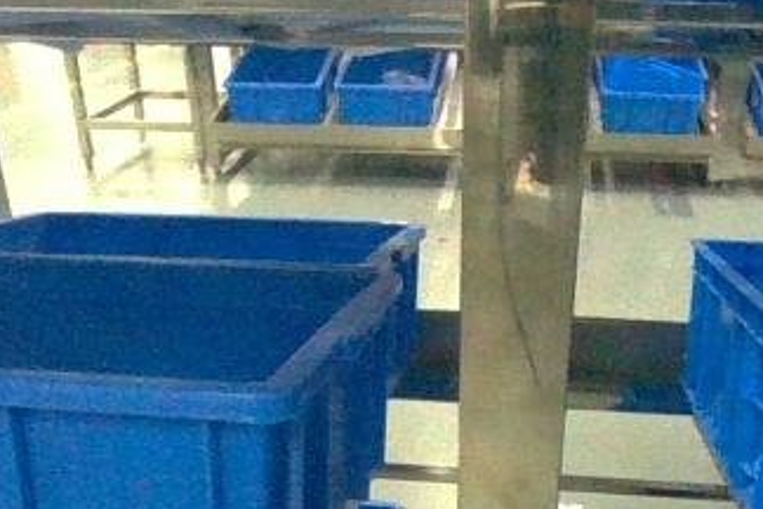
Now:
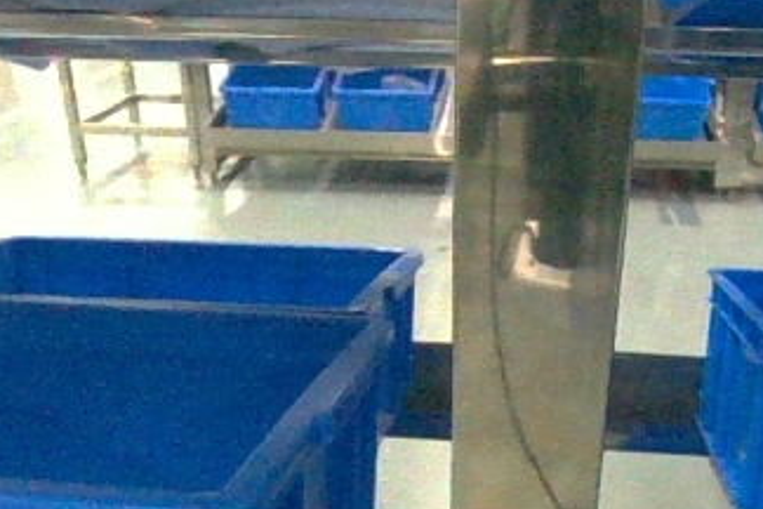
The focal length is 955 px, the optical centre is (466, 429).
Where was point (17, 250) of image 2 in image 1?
[47, 223]
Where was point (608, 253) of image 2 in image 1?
[577, 146]
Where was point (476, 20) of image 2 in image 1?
out of view
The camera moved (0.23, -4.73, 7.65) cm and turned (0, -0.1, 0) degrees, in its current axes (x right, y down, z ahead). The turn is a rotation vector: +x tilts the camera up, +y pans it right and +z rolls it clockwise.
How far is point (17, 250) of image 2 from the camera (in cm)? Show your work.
Match in image 1: (47, 223)
Lens distortion: small
Corrected for the turn = (47, 223) rotated by (0, 0.1, 0) degrees = (49, 223)
Parallax in x = 49 - 17 = 32 px
Pixels from centre = 49 - 466 = -417 px
Depth = (focal length × move right - pixels from centre × move ahead) / parallax = (955 × 0.23 - (-417) × 7.65) / 32 = (219.65 - (-3190.05)) / 32 = 3409.7 / 32 = 106.6 cm
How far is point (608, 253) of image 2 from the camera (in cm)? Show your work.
Match in image 1: (577, 146)
Lens distortion: small
Corrected for the turn = (577, 146) rotated by (0, 0.1, 0) degrees = (579, 146)
Parallax in y = 146 - 253 = -107 px
Pixels from centre = 146 - 429 = -283 px
Depth = (focal length × move down - pixels from centre × move ahead) / parallax = (955 × (-4.73) - (-283) × 7.65) / (-107) = (-4517.15 - (-2164.95)) / (-107) = -2352.2 / (-107) = 22.0 cm
